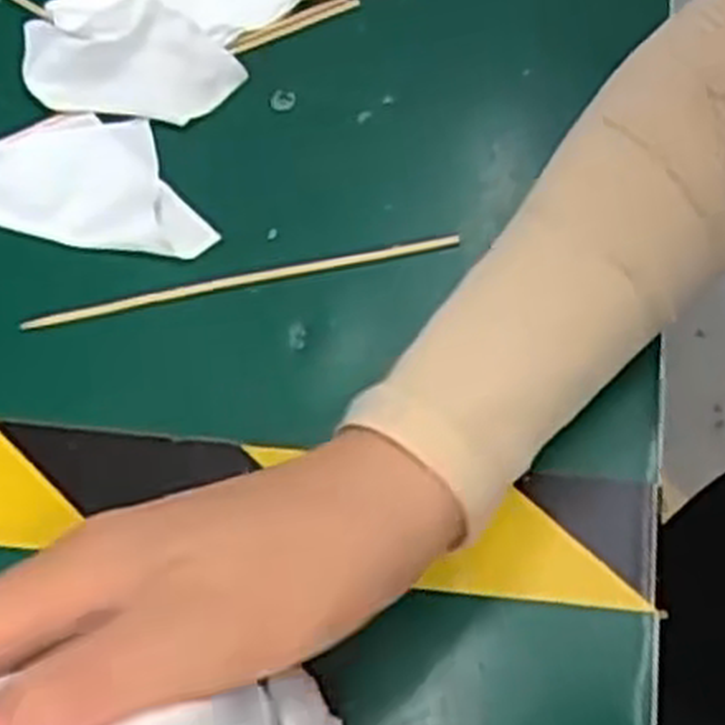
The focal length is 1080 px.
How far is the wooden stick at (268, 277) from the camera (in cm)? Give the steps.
Edges: (20, 326), (459, 238)
True span ≈ 14.9 cm
Span in the image = √((459 - 20)² + (326 - 238)²) = 448 px
Distance = focal length · true span / span in the image = 1080 · 14.9 / 448 = 35.9 cm
